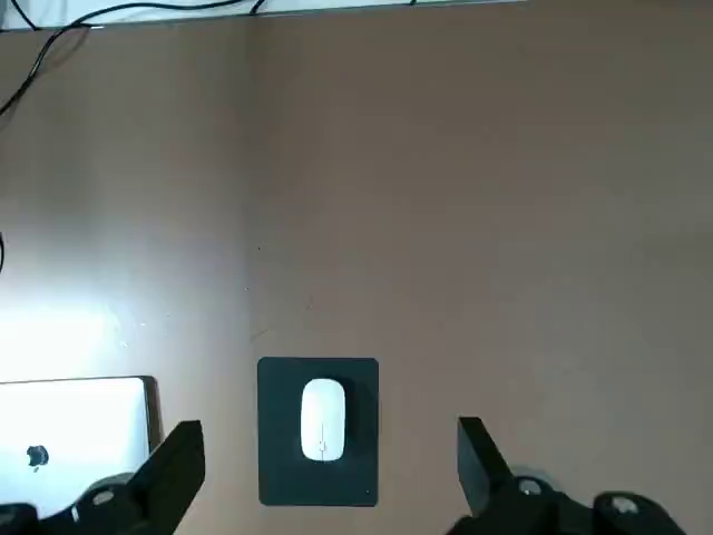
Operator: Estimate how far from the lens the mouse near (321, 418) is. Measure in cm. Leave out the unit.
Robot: 56.3
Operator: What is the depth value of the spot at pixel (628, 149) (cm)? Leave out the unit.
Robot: 55.8
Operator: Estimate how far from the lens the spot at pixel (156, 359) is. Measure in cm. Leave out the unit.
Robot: 58.7
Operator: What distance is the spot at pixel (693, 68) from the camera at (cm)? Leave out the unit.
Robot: 55.1
